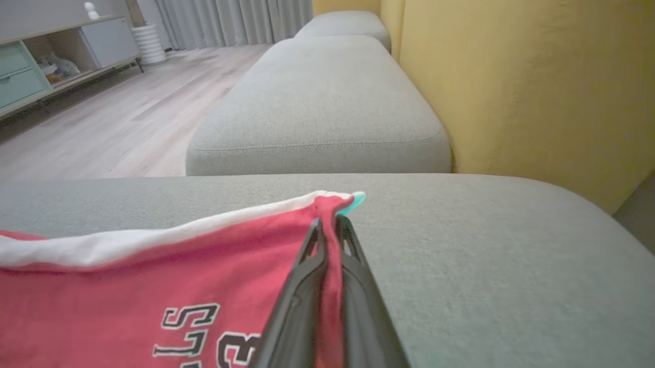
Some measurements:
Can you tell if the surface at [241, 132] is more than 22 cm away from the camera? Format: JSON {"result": true}
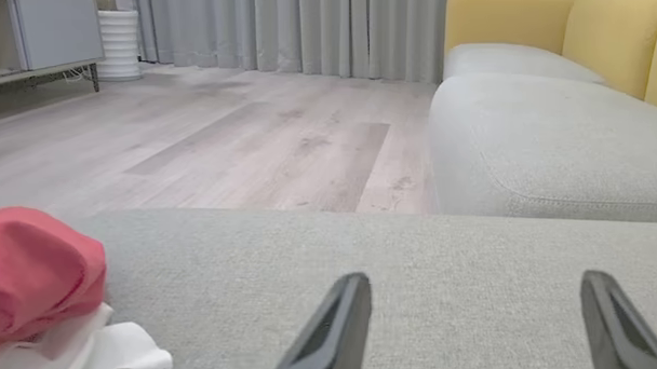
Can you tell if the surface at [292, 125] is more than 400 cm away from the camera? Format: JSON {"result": false}
